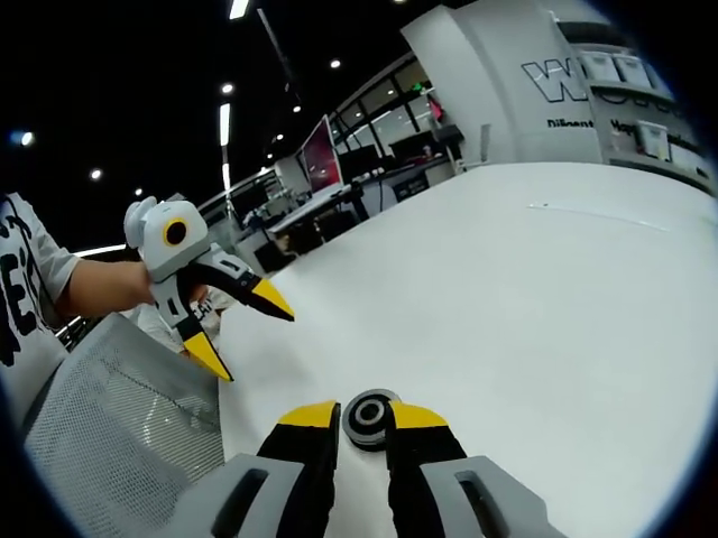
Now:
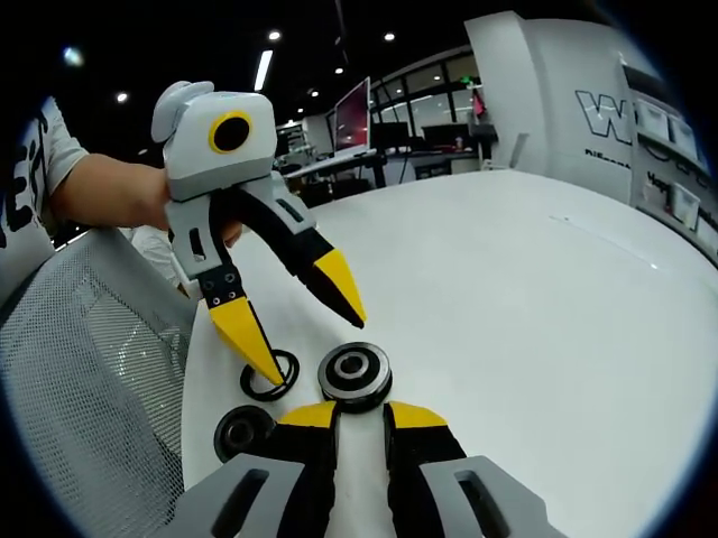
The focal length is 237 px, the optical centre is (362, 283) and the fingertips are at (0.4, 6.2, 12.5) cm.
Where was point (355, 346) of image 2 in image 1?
[370, 394]
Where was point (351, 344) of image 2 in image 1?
[367, 392]
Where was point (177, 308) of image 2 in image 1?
[194, 379]
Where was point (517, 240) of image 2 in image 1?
[501, 243]
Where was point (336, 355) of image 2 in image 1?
[355, 405]
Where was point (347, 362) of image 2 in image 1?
[365, 410]
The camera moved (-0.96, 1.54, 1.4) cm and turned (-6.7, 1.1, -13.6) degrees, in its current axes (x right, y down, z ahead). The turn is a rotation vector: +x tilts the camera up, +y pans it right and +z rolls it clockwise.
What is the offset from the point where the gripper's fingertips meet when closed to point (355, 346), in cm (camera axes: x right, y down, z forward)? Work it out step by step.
In image 1: (370, 394)
Lens distortion: too large to triangulate
Estimated depth: about 14.1 cm
Right of the camera = (x - centre x) * depth / focal length = (355 - 362) * 14.1 / 237 = -0.4 cm
Down from the camera = (y - centre y) * depth / focal length = (346 - 283) * 14.1 / 237 = 3.7 cm
From the fingertips = (right, down, depth) - fingertips = (-0.4, 3.7, 14.1) - (0.4, 6.2, 12.5) = (-0.8, -2.5, 1.6) cm
Between the fingers? no
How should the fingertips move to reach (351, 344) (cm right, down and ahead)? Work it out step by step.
In image 1: (367, 392)
Lens distortion: too large to triangulate
Estimated depth: about 14.4 cm
Right of the camera = (x - centre x) * depth / focal length = (351 - 362) * 14.4 / 237 = -0.7 cm
Down from the camera = (y - centre y) * depth / focal length = (344 - 283) * 14.4 / 237 = 3.7 cm
From the fingertips = (right, down, depth) - fingertips = (-0.7, 3.7, 14.4) - (0.4, 6.2, 12.5) = (-1.1, -2.5, 1.9) cm
Between the fingers? no
